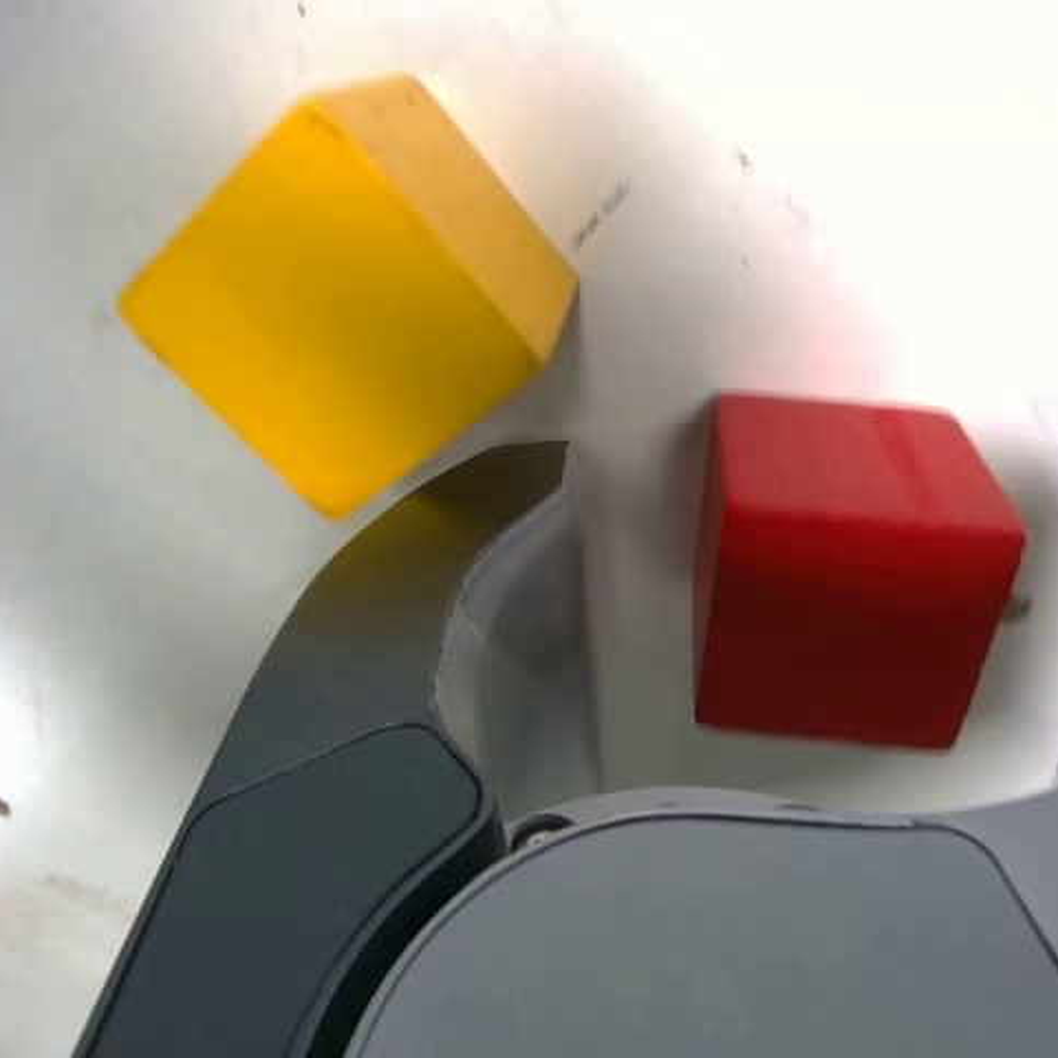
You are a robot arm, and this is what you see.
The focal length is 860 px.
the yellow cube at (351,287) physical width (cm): 5
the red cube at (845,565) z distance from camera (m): 0.11
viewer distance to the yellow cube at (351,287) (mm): 103
